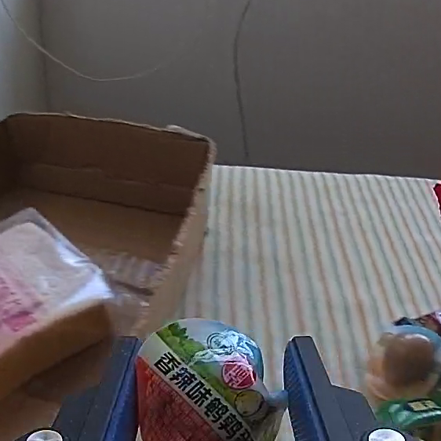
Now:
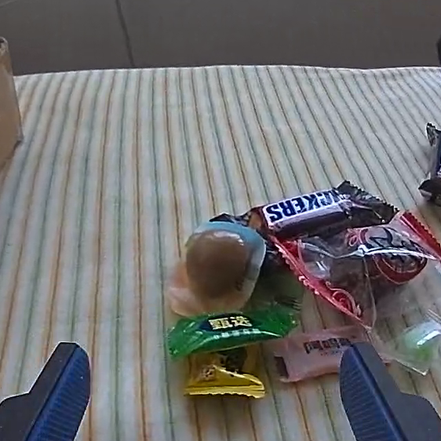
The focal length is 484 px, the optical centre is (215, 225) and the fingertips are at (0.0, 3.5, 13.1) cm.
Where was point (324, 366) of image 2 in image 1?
out of view
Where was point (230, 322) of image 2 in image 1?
[425, 405]
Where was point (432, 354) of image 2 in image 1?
out of view
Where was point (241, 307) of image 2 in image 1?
[426, 393]
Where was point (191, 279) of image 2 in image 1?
[386, 371]
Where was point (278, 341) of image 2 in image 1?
out of view
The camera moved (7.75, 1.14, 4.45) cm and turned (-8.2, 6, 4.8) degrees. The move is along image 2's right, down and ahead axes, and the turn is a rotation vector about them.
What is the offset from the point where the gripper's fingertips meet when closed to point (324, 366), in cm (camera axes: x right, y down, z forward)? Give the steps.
In image 1: out of view, so can't triangulate
Depth ~ 17.5 cm
Right of the camera ~ 4.1 cm
Down from the camera ~ 5.4 cm
Offset = (right, down, depth) - fingertips = (4.1, 5.4, 17.5) - (0.0, 3.5, 13.1) = (4.1, 1.9, 4.4) cm
Would the fingertips close on that exact spot? no
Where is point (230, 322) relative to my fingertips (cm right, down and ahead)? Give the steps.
In image 1: (425, 405)
Lens distortion: too large to triangulate
Depth ~ 17.8 cm
Right of the camera = (x - centre x) * depth / focal length = (230 - 215) * 17.8 / 484 = 0.6 cm
Down from the camera = (y - centre y) * depth / focal length = (322 - 225) * 17.8 / 484 = 3.6 cm
Offset = (right, down, depth) - fingertips = (0.6, 3.6, 17.8) - (0.0, 3.5, 13.1) = (0.6, 0.1, 4.7) cm
Would the fingertips close on that exact spot? no
